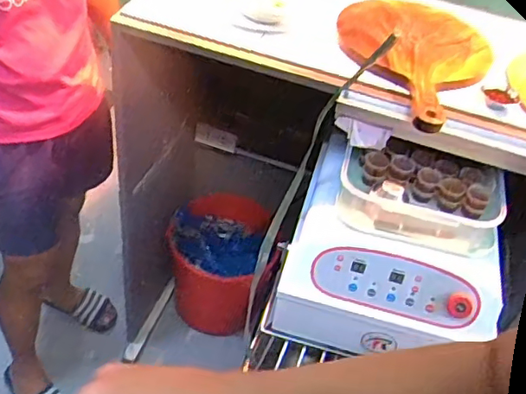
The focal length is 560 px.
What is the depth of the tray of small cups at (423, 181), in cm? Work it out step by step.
Endpoints: (342, 164), (506, 206)
Physical size ≈ 29.1 cm
Apparent size = √((506 − 342)² + (206 − 164)²) = 169 px
Distance from the camera = focal length × physical size / apparent size = 560 × 29.1 / 169 = 96.4 cm
